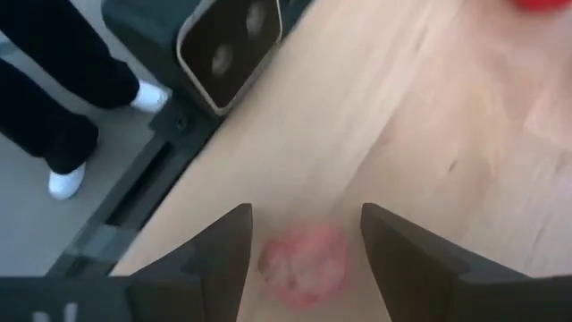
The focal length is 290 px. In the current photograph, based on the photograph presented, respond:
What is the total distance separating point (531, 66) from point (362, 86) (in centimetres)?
7.4

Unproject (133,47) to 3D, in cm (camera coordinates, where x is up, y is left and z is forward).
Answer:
(3.5, 4.5, 8.7)

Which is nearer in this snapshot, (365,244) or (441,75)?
(365,244)

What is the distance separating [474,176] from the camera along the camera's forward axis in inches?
4.48

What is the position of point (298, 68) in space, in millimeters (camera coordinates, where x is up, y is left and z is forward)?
(41, -7, 126)

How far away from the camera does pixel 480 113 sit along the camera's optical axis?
120mm

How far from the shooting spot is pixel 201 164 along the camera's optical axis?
0.387 ft

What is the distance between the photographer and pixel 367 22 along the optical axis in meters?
0.131

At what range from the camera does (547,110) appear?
0.391ft

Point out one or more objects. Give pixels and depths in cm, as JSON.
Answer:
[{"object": "pink ball", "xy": [304, 259], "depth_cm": 10.7}]

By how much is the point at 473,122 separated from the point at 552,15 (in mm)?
65

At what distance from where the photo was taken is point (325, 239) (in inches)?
4.28

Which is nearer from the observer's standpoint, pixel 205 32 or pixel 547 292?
pixel 547 292

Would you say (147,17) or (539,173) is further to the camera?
(539,173)

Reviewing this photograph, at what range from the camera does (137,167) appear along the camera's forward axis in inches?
4.61

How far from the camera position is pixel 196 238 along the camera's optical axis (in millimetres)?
74

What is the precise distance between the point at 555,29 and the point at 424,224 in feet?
0.353
